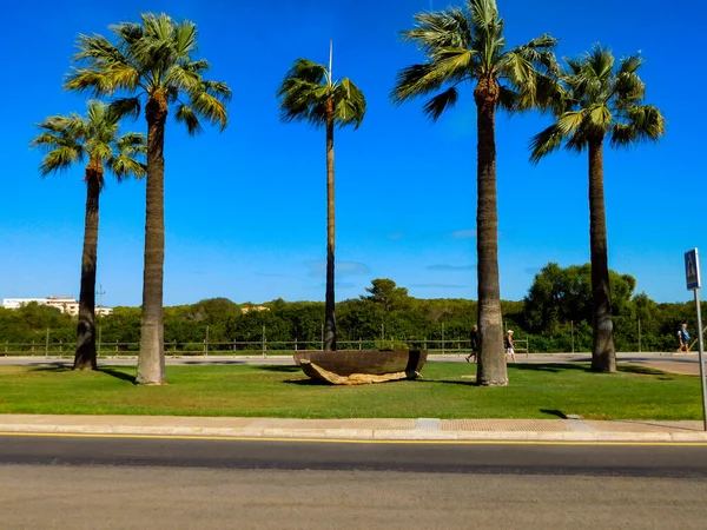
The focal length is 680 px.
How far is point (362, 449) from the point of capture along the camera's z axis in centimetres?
959

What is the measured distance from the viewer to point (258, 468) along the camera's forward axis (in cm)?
824

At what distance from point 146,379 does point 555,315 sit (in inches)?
1335

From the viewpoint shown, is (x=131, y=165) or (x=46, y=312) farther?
(x=46, y=312)

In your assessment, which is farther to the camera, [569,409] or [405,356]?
[405,356]

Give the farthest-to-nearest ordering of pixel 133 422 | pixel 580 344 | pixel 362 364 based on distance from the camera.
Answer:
pixel 580 344 → pixel 362 364 → pixel 133 422

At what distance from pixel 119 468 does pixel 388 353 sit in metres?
11.4

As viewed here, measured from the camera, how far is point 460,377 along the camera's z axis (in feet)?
68.5

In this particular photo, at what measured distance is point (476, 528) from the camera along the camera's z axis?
5.67m

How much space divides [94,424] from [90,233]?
609 inches

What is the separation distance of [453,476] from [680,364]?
2213 centimetres

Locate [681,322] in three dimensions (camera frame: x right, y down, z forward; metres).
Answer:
(19.72, 3.43, 40.88)

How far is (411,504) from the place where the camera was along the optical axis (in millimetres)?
6453

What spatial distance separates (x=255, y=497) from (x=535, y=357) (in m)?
31.1

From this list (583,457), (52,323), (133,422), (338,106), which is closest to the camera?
(583,457)

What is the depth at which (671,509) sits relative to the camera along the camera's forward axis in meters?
6.25

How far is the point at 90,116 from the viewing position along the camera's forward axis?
25.8 m

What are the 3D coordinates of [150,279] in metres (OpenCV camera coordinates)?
(-5.74, 0.42, 19.20)

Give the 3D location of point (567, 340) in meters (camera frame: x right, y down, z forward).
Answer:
(12.57, 4.47, 39.97)

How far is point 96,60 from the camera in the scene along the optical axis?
19.7 metres

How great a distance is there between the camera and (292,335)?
140 feet

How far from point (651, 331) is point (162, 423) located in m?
36.3

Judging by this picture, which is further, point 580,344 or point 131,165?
point 580,344
